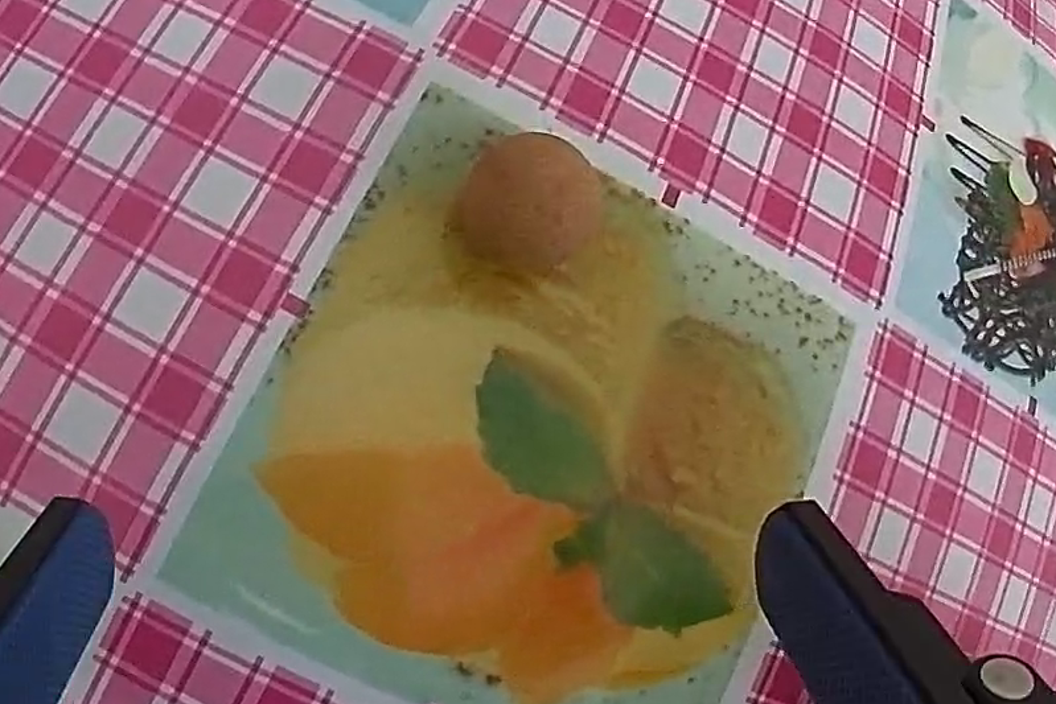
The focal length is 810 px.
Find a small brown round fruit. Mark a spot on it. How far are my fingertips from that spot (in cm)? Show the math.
Where the fingertips would meet: at (429, 493), depth ≈ 13.1 cm
Small brown round fruit: at (530, 201), depth ≈ 14.7 cm
Ahead = object depth - fingertip depth = 14.7 - 13.1 = 1.6 cm
Right of the fingertips ≈ 1.8 cm
Down from the fingertips ≈ -4.9 cm
Total distance = √(ahead² + right² + down²) = √(1.6² + 1.8² + (-4.9)²) = 5.5 cm
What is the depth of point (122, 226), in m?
0.154
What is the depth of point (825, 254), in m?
0.177
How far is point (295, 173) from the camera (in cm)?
16.2
